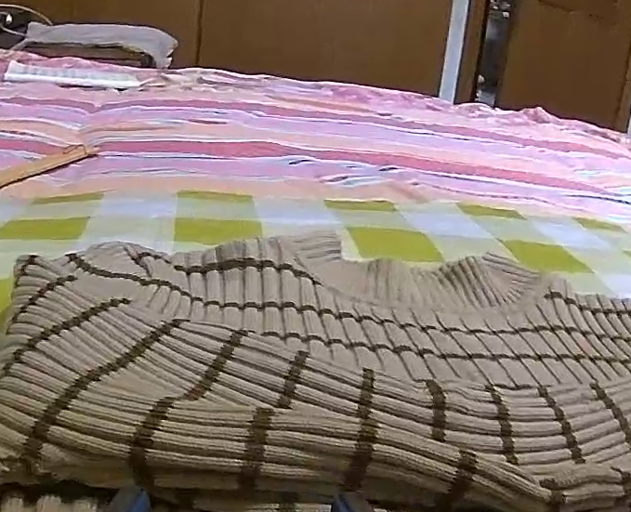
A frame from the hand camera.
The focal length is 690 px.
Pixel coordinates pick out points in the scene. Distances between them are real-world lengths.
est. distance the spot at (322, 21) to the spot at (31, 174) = 1.79 m
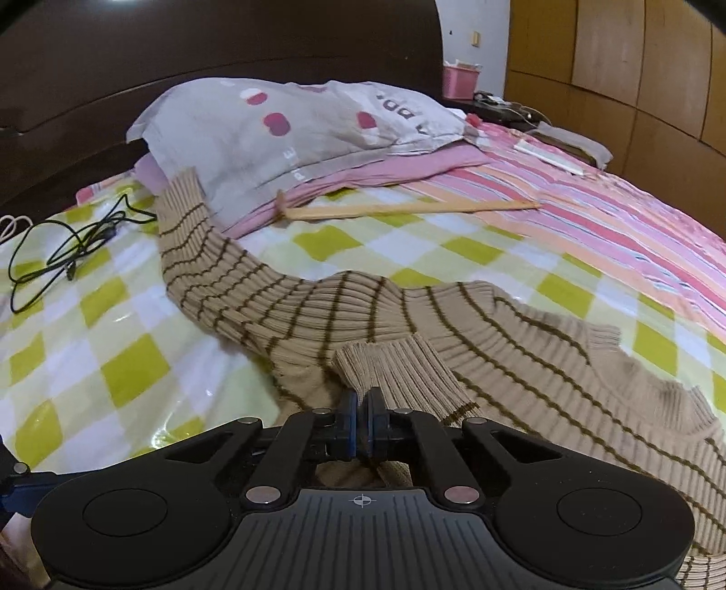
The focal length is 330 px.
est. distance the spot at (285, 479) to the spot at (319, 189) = 0.41 m
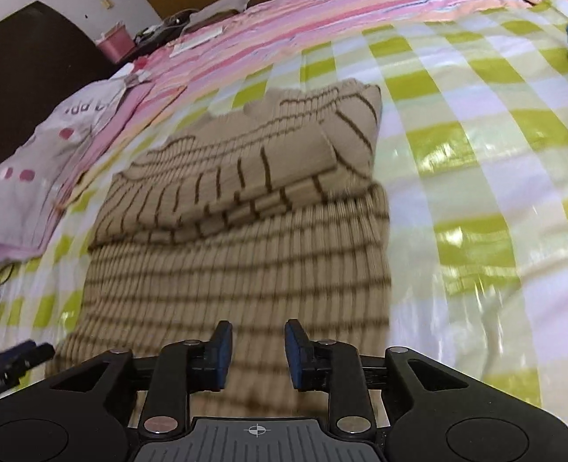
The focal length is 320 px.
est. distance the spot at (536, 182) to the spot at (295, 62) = 0.42 m
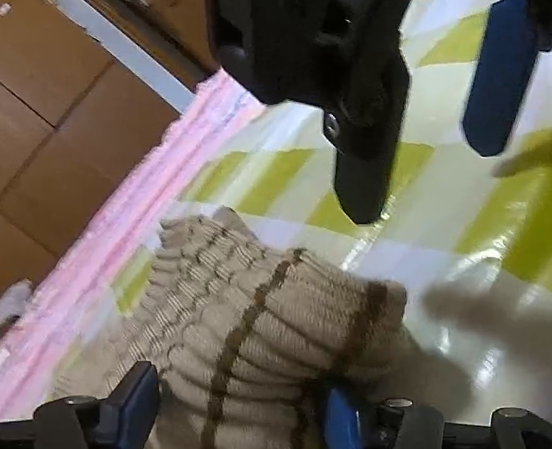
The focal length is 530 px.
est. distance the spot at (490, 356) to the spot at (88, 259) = 0.80 m
